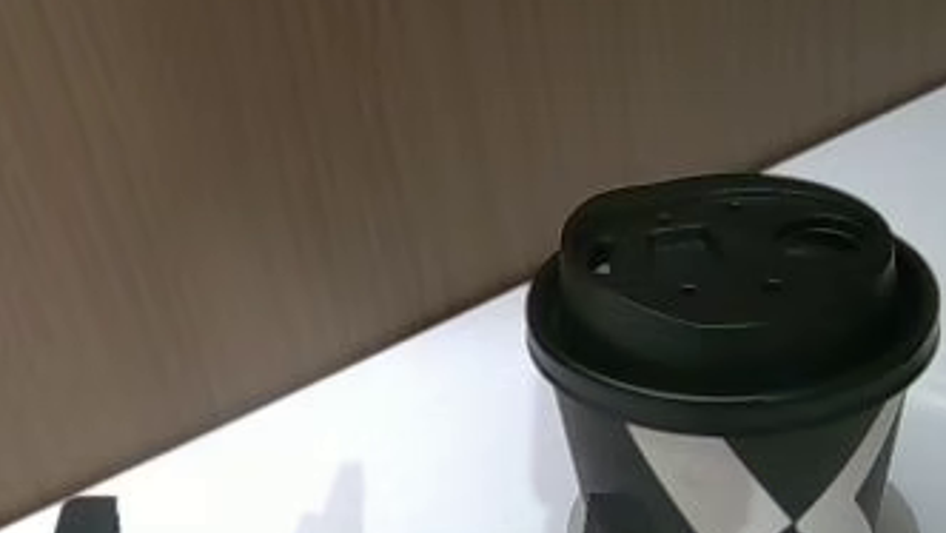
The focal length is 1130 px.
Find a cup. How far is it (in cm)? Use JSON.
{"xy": [733, 326], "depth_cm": 21.4}
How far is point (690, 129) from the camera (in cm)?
47.9
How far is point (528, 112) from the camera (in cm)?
43.6
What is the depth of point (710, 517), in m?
0.25
